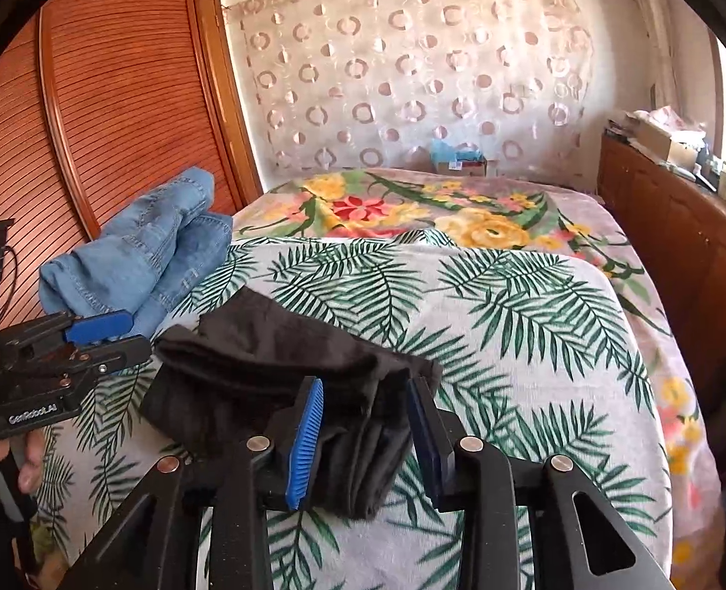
1. depth of the spot at pixel column 632, row 337
(A) 5.6 centimetres
(B) 2.9 centimetres
(C) 20.4 centimetres
(D) 10.7 centimetres
C
2. For this photo, is the spot at pixel column 494, row 229 or the spot at pixel column 192, row 255 closer to the camera?
(A) the spot at pixel column 192, row 255
(B) the spot at pixel column 494, row 229
A
3. Which has the larger depth value, the spot at pixel column 567, row 169 or the spot at pixel column 500, row 477?
(A) the spot at pixel column 567, row 169
(B) the spot at pixel column 500, row 477
A
4. Depth-wise, which is further back, the spot at pixel column 439, row 102 or the spot at pixel column 586, row 359?
(A) the spot at pixel column 439, row 102
(B) the spot at pixel column 586, row 359
A
5. If you stretched a string from the spot at pixel column 586, row 359 straight to the spot at pixel column 192, row 255, how long would it be?
(A) 75.7 centimetres
(B) 25.9 centimetres
(C) 44.3 centimetres
C
6. Measure how far the spot at pixel column 567, row 169 and the spot at pixel column 494, row 229 are from each other.
(A) 575.7 centimetres
(B) 121.1 centimetres
(C) 342.4 centimetres
(D) 203.6 centimetres
B
